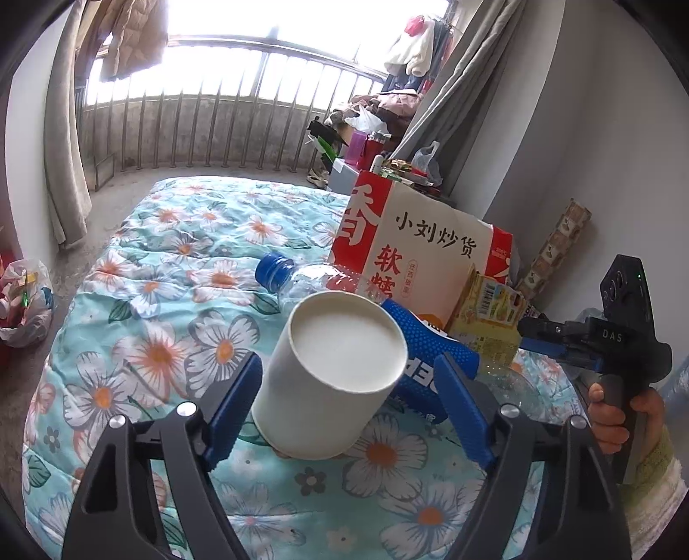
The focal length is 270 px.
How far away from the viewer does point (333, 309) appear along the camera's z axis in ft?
0.381

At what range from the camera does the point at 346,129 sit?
4.583ft

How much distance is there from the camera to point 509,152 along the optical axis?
1006 mm

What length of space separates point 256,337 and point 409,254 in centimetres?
14.2

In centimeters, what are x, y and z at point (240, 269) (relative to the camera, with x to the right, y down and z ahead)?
(-9.9, -2.1, 23.7)

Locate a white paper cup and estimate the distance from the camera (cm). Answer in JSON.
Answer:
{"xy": [332, 375], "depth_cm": 9.2}

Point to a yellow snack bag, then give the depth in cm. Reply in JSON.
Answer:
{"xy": [487, 315], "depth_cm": 20.8}

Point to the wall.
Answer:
[603,151]

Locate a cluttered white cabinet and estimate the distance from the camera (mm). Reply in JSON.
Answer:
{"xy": [345, 172], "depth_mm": 1089}

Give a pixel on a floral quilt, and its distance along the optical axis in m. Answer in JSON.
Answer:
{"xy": [164, 267], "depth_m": 0.205}

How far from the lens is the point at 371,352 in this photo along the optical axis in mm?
106

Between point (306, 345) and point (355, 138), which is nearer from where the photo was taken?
point (306, 345)

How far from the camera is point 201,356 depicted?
0.519 ft

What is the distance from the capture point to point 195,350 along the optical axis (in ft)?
0.523

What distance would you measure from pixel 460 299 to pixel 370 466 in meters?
0.146

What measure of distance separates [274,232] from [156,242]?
0.141 metres

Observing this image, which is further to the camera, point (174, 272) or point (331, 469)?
point (174, 272)

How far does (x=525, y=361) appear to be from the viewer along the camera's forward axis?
26.3cm

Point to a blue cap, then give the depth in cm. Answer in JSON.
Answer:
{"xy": [276, 272], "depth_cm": 20.0}

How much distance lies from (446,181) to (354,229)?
4.667 feet

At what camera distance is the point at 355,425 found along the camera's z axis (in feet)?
0.356

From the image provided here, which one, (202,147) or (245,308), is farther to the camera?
(202,147)

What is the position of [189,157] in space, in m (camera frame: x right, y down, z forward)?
(-1.203, -1.032, 1.601)
